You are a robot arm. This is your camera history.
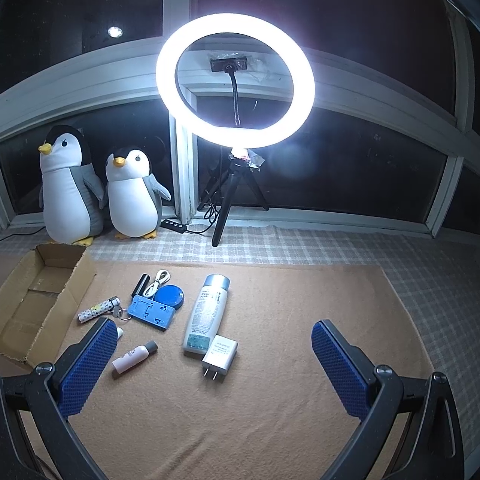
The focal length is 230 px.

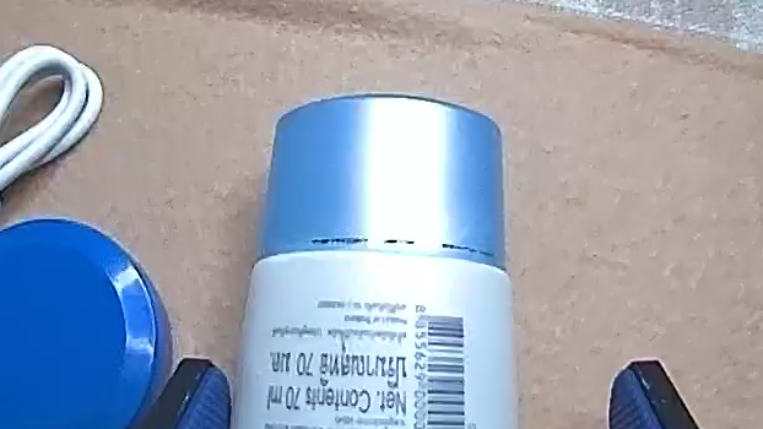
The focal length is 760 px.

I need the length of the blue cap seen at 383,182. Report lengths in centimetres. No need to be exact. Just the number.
4

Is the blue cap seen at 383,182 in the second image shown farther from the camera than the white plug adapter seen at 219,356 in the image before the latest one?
no

